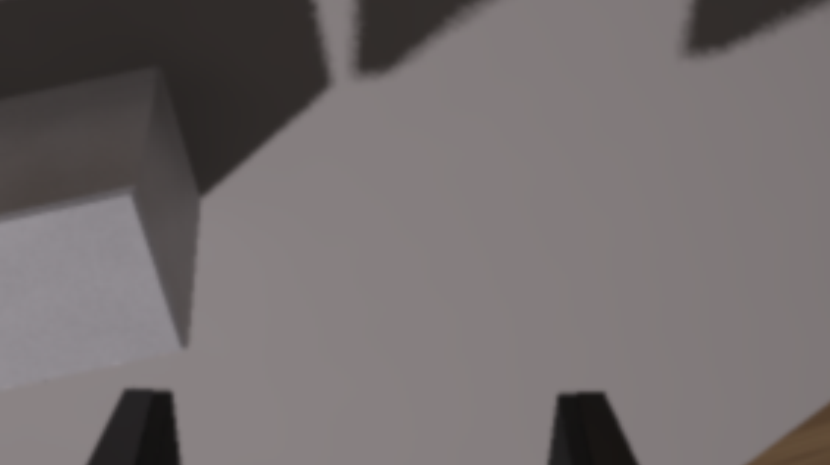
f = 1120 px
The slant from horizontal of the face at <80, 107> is 90°.
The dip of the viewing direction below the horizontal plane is 61°.
